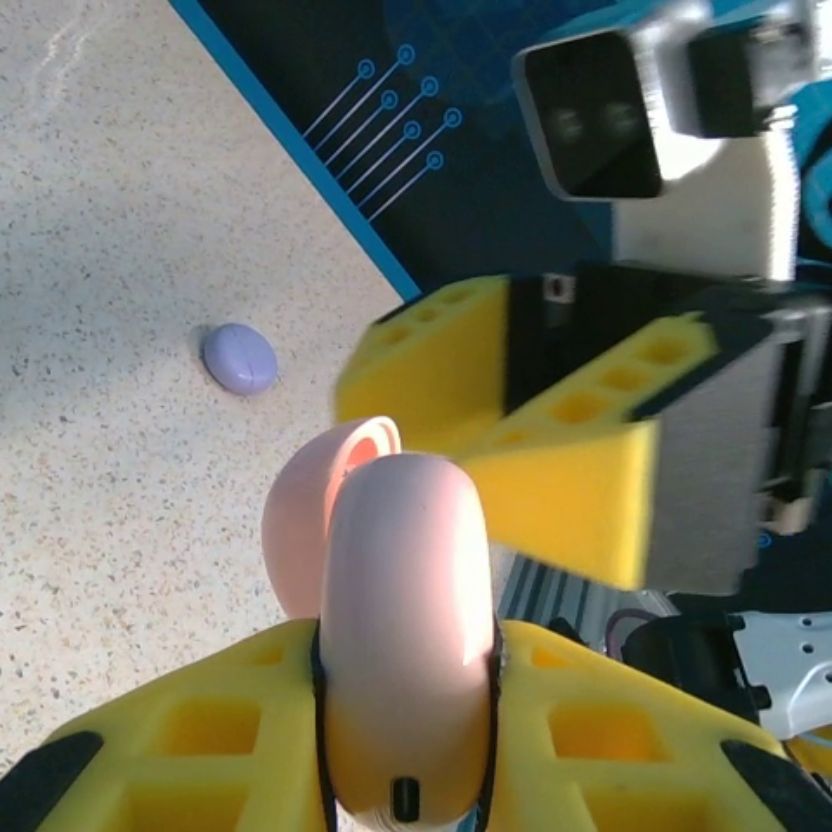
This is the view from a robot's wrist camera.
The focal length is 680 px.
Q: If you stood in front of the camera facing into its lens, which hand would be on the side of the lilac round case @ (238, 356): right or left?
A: right
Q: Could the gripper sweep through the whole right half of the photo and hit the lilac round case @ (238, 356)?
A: no
